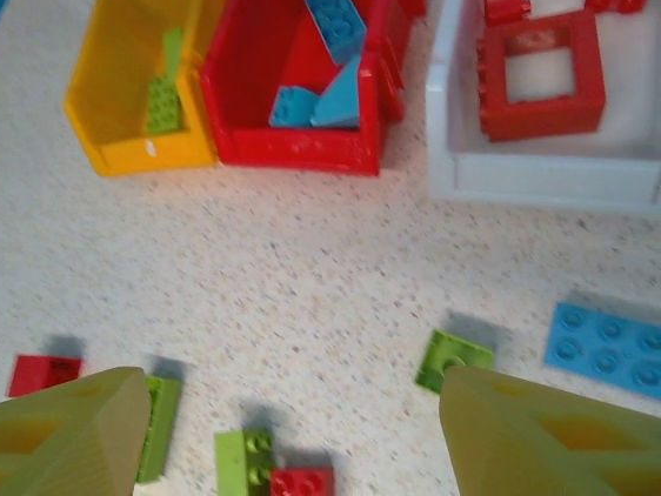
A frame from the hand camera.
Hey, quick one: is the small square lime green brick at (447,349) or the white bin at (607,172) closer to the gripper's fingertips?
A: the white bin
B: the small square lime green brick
B
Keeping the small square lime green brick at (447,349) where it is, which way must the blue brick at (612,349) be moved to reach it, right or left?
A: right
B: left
B
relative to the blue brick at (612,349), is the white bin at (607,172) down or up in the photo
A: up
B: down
A
